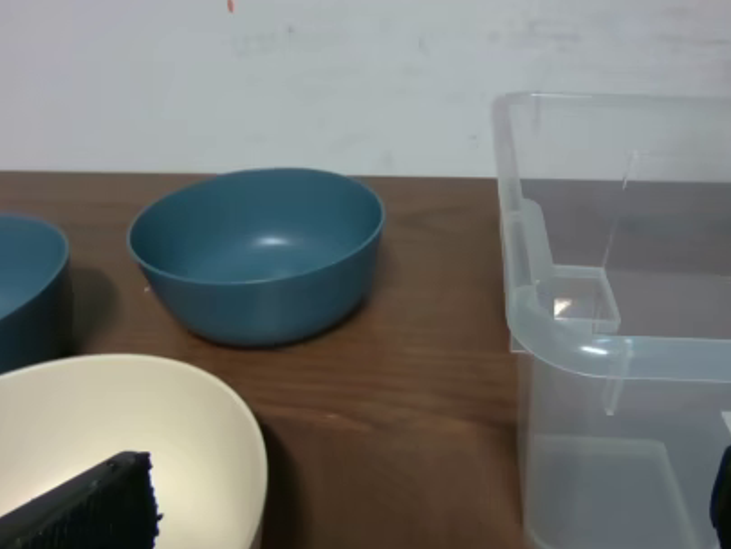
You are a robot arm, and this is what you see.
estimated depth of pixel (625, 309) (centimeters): 39.3
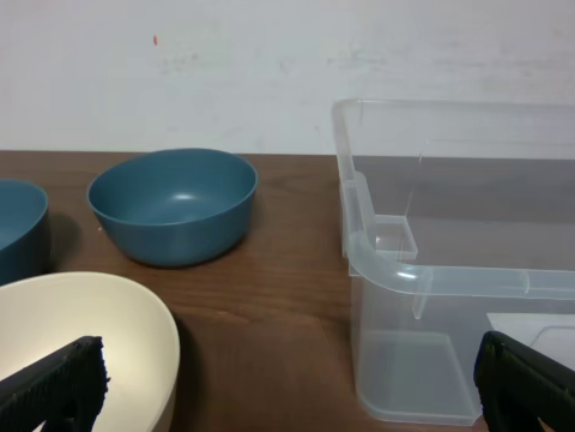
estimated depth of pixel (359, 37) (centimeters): 52.1
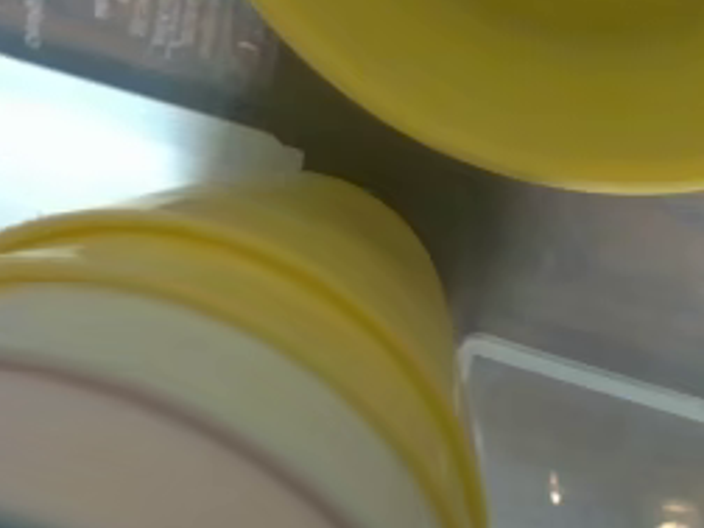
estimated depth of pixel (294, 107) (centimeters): 18.4
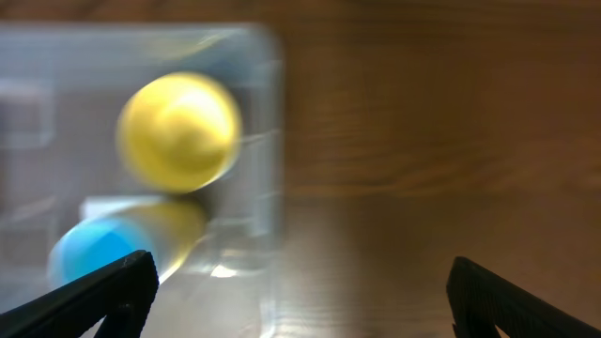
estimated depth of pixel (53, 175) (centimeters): 38.7
